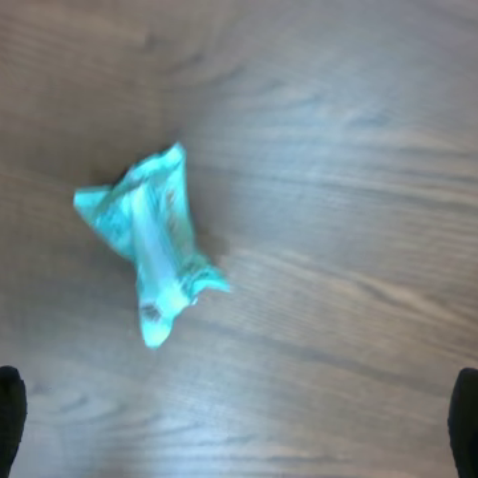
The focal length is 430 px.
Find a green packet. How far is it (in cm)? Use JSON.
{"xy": [133, 211], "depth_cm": 28.4}
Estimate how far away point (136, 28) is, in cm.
30.3
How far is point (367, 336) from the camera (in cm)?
36.2
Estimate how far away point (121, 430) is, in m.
0.361
